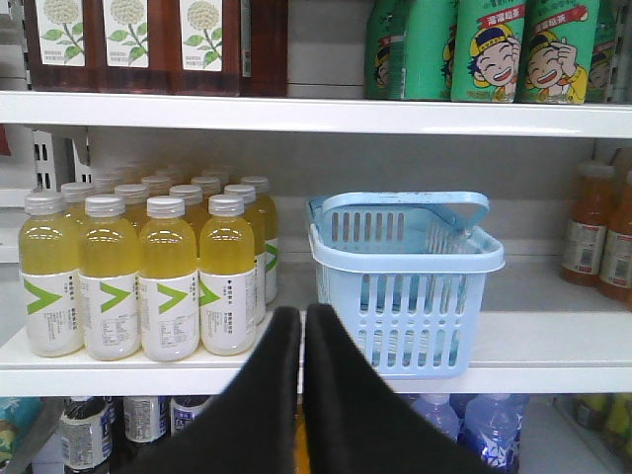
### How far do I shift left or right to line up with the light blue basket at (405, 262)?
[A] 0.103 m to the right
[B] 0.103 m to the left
[A]

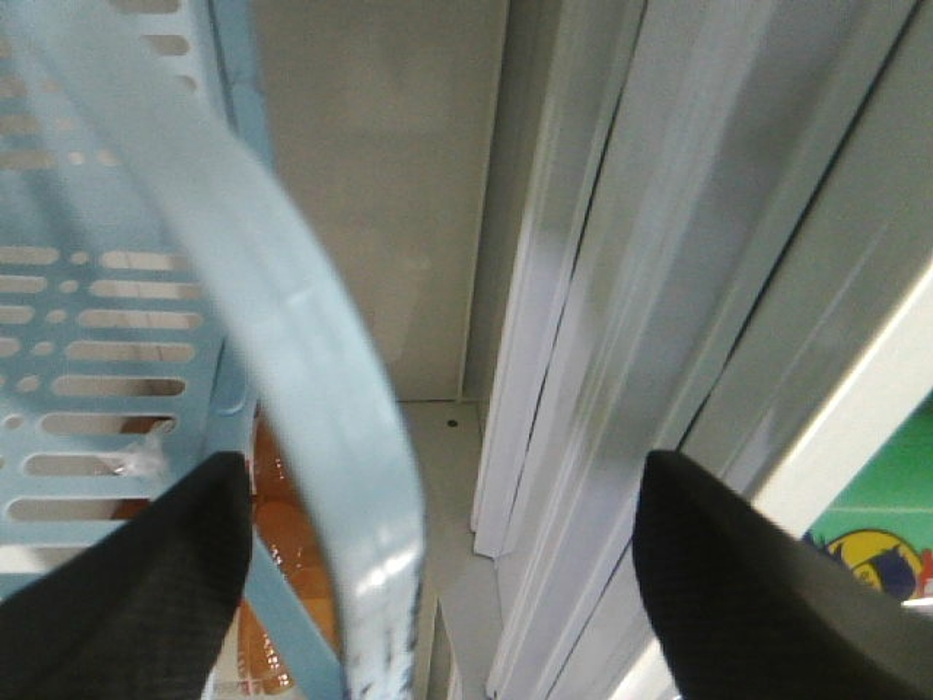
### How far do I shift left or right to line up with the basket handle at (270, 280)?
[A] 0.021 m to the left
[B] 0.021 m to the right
[A]

